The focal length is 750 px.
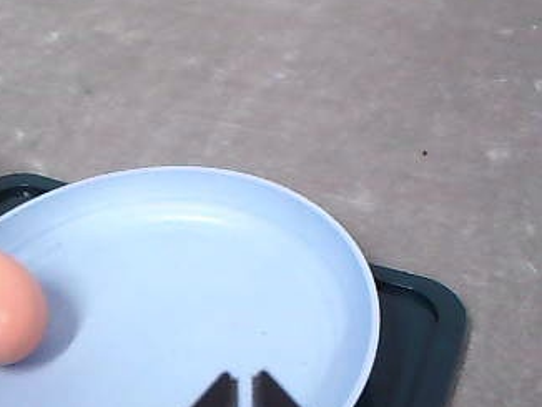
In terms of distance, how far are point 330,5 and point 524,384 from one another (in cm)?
35.8

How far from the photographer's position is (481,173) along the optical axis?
0.42 meters

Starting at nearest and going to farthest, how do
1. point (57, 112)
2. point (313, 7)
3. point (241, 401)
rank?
point (241, 401) → point (57, 112) → point (313, 7)

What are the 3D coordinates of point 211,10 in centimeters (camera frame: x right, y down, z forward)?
(-4.6, -15.0, 58.5)

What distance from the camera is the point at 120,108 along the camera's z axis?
0.48 m

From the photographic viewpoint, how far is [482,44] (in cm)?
53.4

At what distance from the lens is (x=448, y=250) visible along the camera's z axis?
37.9 cm

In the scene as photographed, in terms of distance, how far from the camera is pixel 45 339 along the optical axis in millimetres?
328

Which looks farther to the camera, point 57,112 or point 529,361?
point 57,112

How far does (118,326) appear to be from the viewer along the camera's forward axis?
0.33 metres

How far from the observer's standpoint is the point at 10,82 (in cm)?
51.1

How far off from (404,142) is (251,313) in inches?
6.59

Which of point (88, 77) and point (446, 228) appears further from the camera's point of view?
point (88, 77)

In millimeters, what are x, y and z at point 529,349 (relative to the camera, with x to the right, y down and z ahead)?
(112, 64, 332)

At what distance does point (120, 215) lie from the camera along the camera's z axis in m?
0.38

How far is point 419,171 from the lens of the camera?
427 millimetres

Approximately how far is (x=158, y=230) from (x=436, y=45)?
0.27m

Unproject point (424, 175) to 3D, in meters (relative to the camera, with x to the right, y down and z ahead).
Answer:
(0.086, -0.016, 0.425)

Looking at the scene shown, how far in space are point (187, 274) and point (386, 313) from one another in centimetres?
9.4

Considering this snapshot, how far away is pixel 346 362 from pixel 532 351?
0.09 meters

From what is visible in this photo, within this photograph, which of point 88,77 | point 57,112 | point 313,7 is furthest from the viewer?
point 313,7

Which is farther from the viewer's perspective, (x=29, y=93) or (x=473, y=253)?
(x=29, y=93)

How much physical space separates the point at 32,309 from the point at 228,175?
119 millimetres
